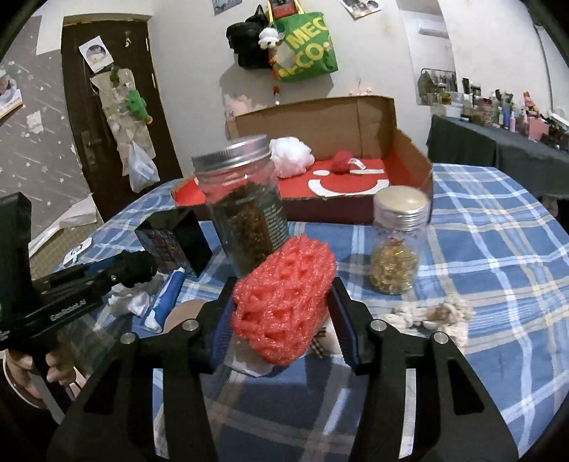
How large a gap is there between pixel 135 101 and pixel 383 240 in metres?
1.596

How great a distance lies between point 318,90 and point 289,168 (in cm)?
98.8

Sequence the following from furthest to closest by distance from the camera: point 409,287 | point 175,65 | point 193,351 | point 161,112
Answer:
point 161,112 > point 175,65 > point 409,287 > point 193,351

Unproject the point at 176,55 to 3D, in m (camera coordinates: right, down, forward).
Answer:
(-0.783, -1.256, 1.103)

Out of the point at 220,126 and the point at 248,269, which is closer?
the point at 248,269

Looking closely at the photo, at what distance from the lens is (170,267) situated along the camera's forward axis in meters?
0.228

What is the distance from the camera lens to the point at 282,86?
3.662 ft

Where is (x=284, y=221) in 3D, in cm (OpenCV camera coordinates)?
(0.1, -0.4, 16.9)

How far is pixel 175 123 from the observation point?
1441 millimetres

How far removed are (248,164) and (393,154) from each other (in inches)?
14.58

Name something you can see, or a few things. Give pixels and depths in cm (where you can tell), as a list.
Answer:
- orange-red mesh sponge (283, 301)
- blue tube (166, 299): 18.3 cm
- red floor (360, 181): 34.6 cm
- printed black tin (174, 241): 19.9 cm
- white mesh puff (291, 156)
- cream knotted rope (432, 314)

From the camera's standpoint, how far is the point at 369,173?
0.375 m

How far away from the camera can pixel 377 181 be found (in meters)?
0.338

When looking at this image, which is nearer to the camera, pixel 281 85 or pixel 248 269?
pixel 248 269

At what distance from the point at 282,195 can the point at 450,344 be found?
314 millimetres

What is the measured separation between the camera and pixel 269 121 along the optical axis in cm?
45.5

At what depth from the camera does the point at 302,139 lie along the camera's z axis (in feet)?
1.508

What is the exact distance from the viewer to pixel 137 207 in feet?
1.632
